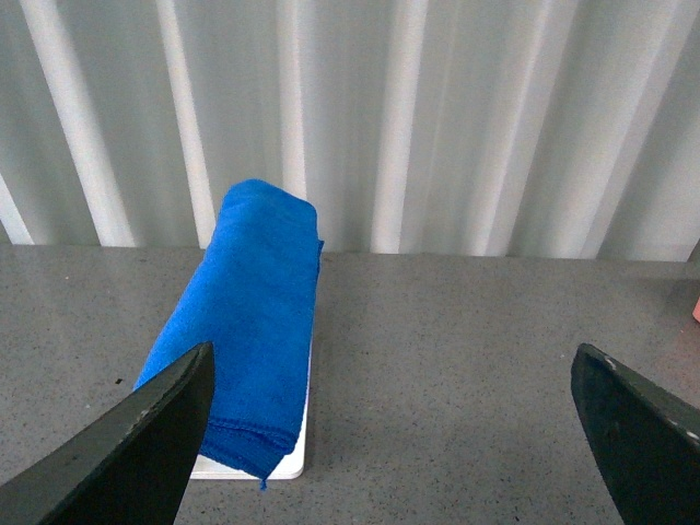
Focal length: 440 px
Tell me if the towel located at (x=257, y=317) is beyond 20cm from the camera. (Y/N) Y
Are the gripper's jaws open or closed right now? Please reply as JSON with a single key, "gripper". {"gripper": "open"}
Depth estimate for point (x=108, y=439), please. 6.8cm
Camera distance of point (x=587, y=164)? 63.5cm
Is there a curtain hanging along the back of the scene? Yes, there is.
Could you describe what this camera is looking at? A blue cloth is draped over something tall with a white base, standing on a speckled dark grey surface. Pale curtains hang in folds behind it, and two dark gripper fingers reach in from the lower left and right. A bit of something reddish peeks in at the right edge.
